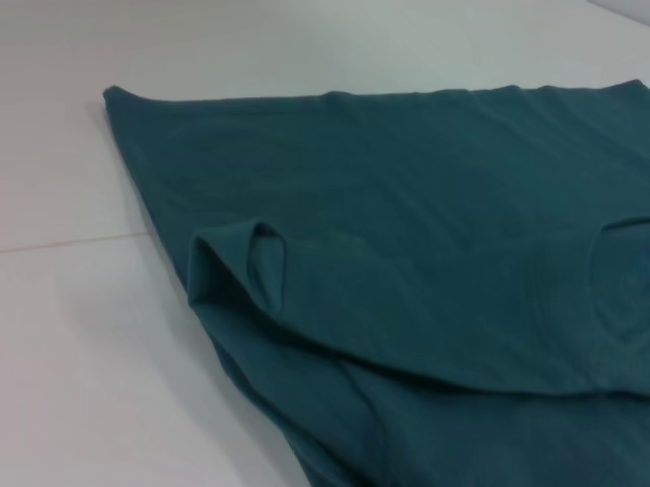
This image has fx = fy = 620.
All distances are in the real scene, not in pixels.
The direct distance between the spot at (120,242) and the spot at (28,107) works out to 18 cm.
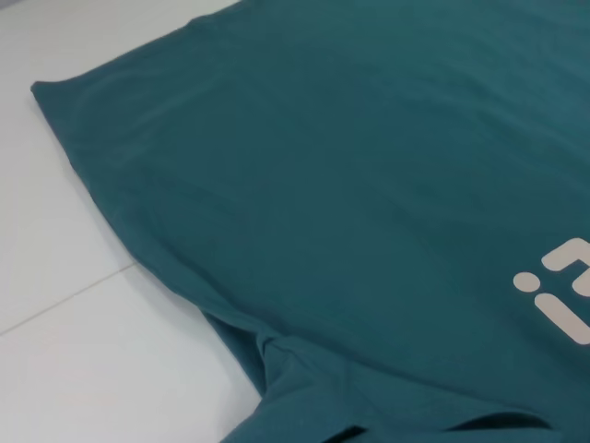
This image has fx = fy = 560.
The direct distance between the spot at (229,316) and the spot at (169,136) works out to 20 cm.
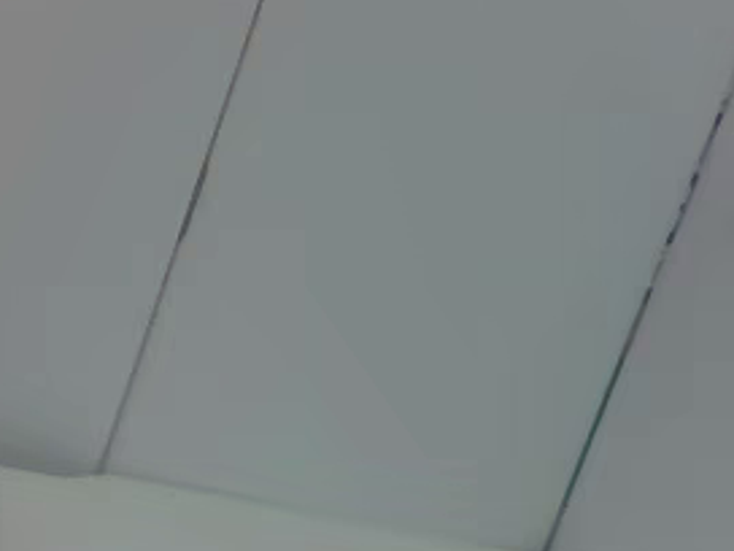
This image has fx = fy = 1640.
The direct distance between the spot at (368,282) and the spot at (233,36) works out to 19 cm.
